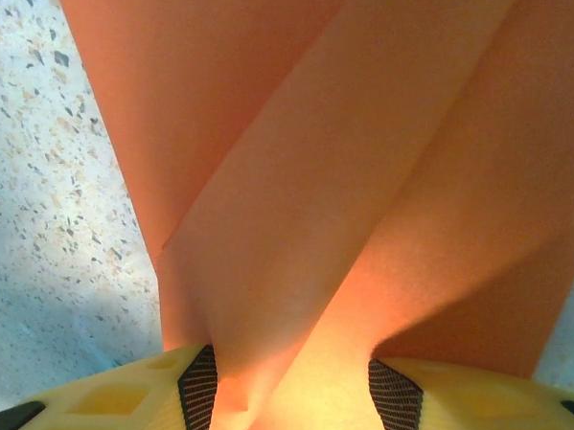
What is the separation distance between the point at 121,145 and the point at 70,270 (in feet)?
0.24

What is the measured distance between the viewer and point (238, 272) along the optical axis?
0.09m

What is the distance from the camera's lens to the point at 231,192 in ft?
0.25

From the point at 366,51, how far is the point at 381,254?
0.119 ft

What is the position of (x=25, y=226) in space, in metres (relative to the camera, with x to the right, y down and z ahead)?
(-0.095, 0.004, 0.137)

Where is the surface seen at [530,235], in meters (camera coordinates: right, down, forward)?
(0.039, 0.003, 0.058)

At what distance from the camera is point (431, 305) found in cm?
7.2

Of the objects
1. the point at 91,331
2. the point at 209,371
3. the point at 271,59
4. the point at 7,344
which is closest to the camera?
the point at 271,59

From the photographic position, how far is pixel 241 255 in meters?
0.08

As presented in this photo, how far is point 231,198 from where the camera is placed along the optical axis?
7.8 centimetres

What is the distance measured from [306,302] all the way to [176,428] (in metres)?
0.04

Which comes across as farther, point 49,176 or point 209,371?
point 49,176

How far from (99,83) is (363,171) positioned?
62 millimetres

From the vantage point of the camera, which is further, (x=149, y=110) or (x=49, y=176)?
(x=49, y=176)

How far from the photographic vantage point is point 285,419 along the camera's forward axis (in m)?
0.11

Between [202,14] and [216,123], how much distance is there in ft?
0.06

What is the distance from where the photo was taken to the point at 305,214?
0.07 meters

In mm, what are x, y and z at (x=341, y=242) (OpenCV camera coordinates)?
(11, 5, 73)

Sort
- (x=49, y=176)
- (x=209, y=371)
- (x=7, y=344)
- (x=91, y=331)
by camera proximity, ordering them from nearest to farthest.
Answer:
(x=209, y=371), (x=49, y=176), (x=91, y=331), (x=7, y=344)

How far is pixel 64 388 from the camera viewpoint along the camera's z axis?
0.07 meters

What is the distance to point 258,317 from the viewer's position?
0.291 ft
